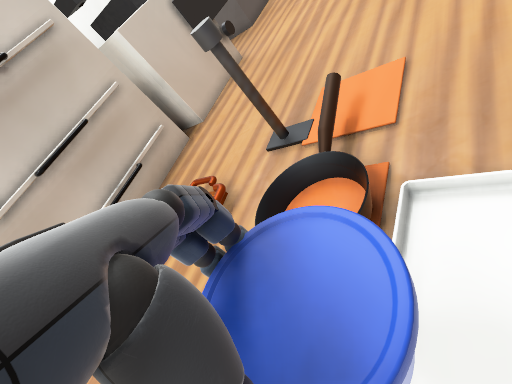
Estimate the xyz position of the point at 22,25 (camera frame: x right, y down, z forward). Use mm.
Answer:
(-454, -324, 603)

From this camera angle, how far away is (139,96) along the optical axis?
2.531 feet

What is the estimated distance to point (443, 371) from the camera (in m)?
0.225

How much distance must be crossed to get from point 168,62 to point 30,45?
0.305 metres

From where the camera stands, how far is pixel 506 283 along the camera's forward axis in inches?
9.23

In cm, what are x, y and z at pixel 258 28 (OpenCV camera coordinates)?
(0.9, -61.3, 116.2)

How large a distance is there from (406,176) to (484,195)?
0.082 m

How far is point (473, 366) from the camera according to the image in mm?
217

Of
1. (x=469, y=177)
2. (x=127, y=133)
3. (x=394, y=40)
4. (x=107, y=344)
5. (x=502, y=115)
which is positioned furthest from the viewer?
(x=127, y=133)

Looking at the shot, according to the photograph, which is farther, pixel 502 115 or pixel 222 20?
pixel 222 20

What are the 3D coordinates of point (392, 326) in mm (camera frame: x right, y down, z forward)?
(46, 45, 104)

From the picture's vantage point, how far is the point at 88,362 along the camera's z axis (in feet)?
0.175

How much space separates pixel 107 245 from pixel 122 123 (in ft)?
2.427

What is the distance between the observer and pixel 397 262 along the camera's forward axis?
0.117 metres

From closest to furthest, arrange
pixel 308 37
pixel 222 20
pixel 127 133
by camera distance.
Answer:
1. pixel 127 133
2. pixel 308 37
3. pixel 222 20

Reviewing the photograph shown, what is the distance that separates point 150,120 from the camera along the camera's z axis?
0.787 meters

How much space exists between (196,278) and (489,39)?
1.709 feet

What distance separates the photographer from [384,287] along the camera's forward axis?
0.115 meters

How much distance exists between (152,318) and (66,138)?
25.49 inches

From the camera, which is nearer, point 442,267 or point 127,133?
point 442,267

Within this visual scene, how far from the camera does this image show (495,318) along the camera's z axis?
0.741ft

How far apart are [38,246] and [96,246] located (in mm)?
10

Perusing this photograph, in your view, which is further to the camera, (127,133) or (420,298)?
(127,133)
